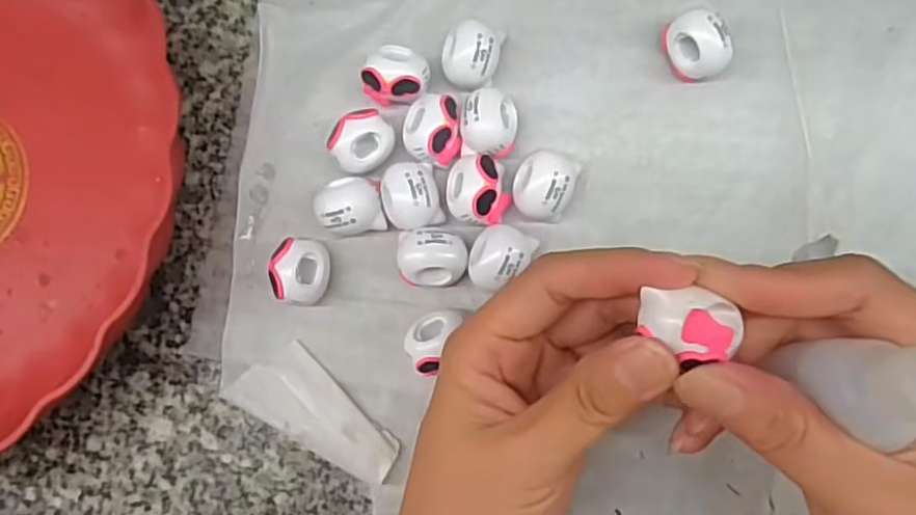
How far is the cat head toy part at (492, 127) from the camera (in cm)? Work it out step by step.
Edges: (492, 87), (492, 156)
Actual size ≈ 2.6 cm
Apparent size = 156 − 87 = 69 px
Focal length ≈ 680 px
Depth = focal length × actual size ÷ apparent size = 680 × 2.6 ÷ 69 = 25.6 cm
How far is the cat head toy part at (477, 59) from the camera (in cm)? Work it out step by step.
Edges: (473, 19), (473, 89)
Actual size ≈ 2.7 cm
Apparent size = 89 − 19 = 70 px
Depth = focal length × actual size ÷ apparent size = 680 × 2.7 ÷ 70 = 26.2 cm
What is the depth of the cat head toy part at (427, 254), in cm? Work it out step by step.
Edges: (396, 257), (468, 257)
Actual size ≈ 2.7 cm
Apparent size = 468 − 396 = 72 px
Depth = focal length × actual size ÷ apparent size = 680 × 2.7 ÷ 72 = 25.5 cm
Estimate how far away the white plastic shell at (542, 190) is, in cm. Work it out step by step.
Edges: (555, 152), (533, 220)
Actual size ≈ 2.6 cm
Apparent size = √((555 − 533)² + (220 − 152)²) = 71 px
Depth = focal length × actual size ÷ apparent size = 680 × 2.6 ÷ 71 = 24.9 cm
